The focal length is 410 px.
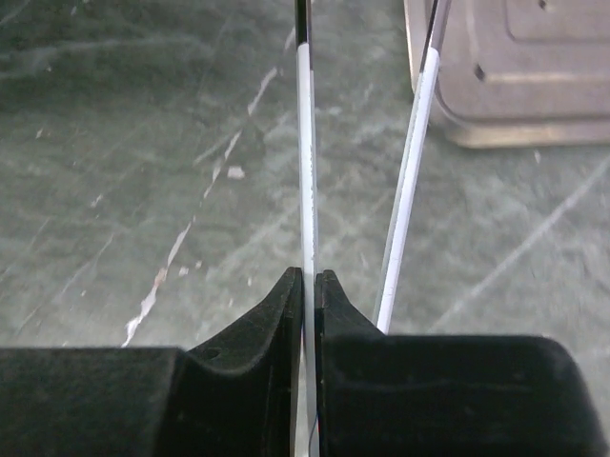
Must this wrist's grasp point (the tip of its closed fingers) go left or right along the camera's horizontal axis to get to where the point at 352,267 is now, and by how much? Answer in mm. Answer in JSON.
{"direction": "right", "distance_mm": 24}

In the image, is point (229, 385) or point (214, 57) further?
point (214, 57)

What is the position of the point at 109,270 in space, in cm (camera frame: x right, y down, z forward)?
(-10.3, 2.2, 22.3)

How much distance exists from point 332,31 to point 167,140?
0.11 metres

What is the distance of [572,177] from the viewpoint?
0.785 feet

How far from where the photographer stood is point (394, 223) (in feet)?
0.77

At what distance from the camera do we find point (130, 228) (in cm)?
22.5

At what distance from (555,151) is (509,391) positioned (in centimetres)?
25.6

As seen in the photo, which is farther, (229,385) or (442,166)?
(442,166)

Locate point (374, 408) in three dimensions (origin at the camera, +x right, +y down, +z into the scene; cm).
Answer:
(0.5, 1.3, 3.0)

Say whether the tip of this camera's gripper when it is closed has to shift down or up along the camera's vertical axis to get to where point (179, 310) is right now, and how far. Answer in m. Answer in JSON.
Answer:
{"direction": "down", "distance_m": 0.026}

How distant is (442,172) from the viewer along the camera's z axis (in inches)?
9.27

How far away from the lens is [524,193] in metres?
0.24

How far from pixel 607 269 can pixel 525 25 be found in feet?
0.51

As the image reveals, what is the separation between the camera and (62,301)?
0.22m

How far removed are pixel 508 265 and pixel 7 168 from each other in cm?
28.0

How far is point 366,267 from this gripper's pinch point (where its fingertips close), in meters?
0.09

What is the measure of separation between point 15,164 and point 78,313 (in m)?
0.09

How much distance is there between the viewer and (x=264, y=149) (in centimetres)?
23.1

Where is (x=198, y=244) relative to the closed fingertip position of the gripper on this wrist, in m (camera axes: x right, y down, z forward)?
(-0.060, -0.010, 0.077)

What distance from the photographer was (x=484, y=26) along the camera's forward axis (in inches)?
9.51

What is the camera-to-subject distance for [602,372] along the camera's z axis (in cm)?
23.3

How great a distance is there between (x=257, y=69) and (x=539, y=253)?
19.5cm

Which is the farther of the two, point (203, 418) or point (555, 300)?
point (555, 300)

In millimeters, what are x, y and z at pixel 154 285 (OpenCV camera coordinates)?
(-79, 30, 224)
